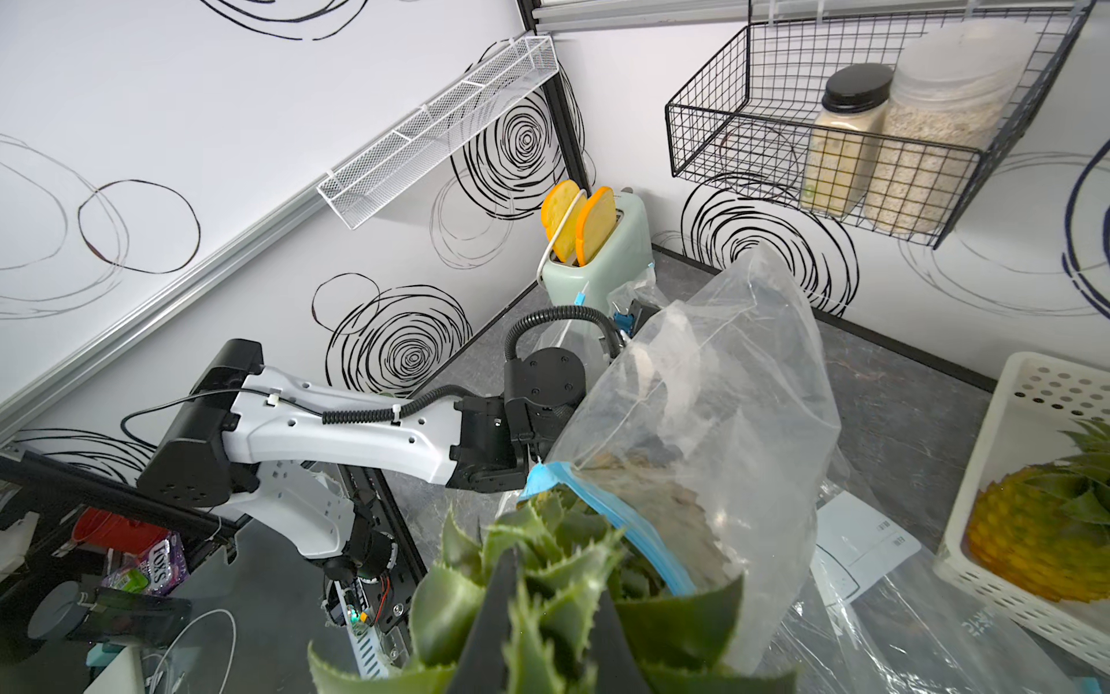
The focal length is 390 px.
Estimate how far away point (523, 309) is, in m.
0.882
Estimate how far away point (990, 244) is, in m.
0.438
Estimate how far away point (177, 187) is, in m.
0.529
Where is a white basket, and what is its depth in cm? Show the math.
Pixel: (422, 140)
Opposite edges: (331, 207), (553, 46)
Apparent span = √((553 − 331)² + (207 − 46)²) = 274 px
True span ≈ 45.9 cm
Distance from the camera = focal length × true span ÷ apparent span = 390 × 45.9 ÷ 274 = 65.3 cm
